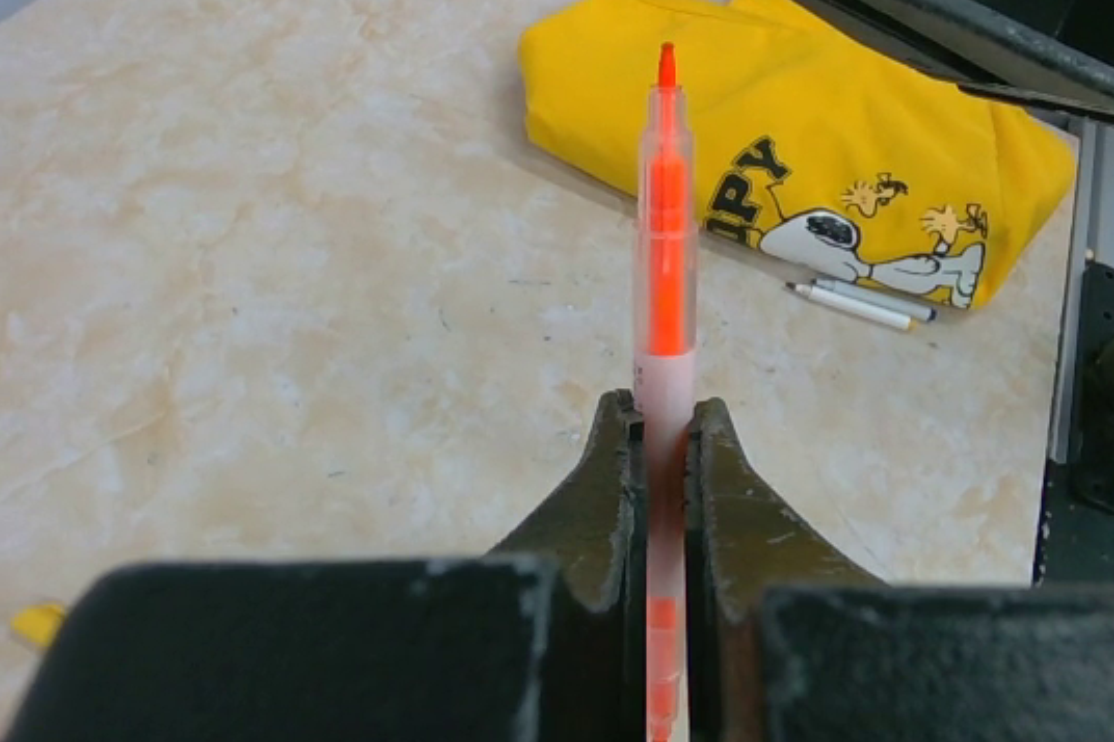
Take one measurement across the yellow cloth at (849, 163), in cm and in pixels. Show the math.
True span ≈ 34.7 cm
Opposite edges: (547, 19), (1024, 247)
Span in pixels = sqrt((1024 - 547)^2 + (247 - 19)^2) = 529 px
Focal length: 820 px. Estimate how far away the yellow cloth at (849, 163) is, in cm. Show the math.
Depth = focal length * true span / span in pixels = 820 * 34.7 / 529 = 53.8 cm
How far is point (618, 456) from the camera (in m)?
0.113
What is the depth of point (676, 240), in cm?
11.9
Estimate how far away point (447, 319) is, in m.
0.457
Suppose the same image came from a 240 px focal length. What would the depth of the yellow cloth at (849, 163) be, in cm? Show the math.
Depth = focal length * true span / span in pixels = 240 * 34.7 / 529 = 15.7 cm
